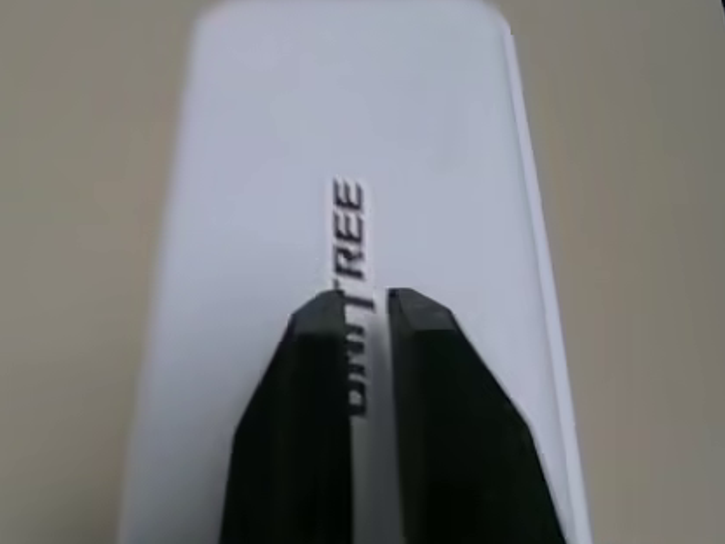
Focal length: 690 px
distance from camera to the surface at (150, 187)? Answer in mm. 178
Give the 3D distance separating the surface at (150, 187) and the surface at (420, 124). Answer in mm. 72
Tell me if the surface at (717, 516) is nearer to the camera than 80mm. No.
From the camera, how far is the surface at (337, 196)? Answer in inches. 6.4
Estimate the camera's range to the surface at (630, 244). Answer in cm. 18.1
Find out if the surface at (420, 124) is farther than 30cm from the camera No.
